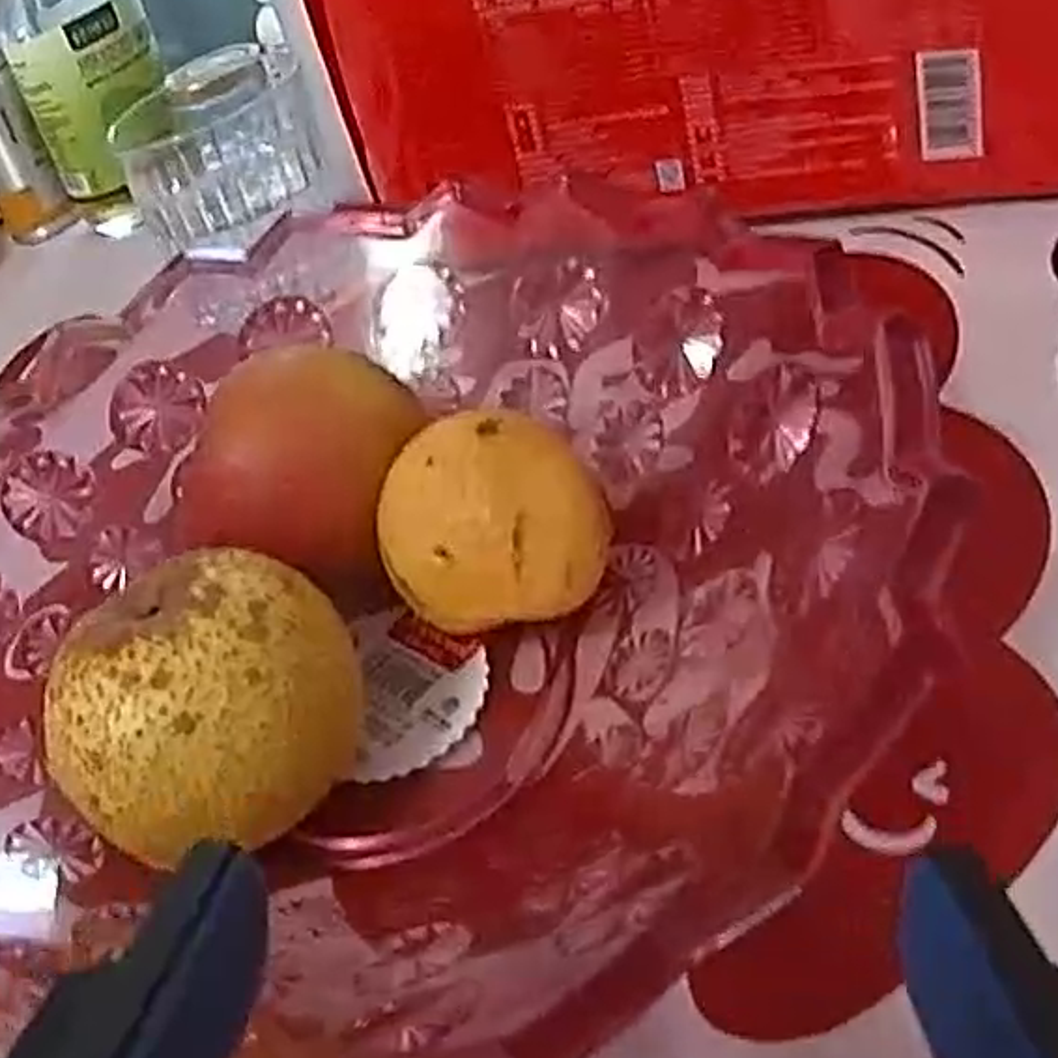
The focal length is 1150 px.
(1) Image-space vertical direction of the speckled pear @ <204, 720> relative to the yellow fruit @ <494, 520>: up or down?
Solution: down
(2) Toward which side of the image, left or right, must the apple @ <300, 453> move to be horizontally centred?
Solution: right
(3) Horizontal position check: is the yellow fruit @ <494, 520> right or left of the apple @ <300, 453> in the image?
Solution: right
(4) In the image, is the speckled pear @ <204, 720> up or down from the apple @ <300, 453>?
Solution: down
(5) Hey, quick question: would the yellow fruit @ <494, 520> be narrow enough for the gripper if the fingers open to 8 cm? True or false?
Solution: true
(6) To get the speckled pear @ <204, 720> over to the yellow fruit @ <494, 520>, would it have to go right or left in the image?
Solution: right
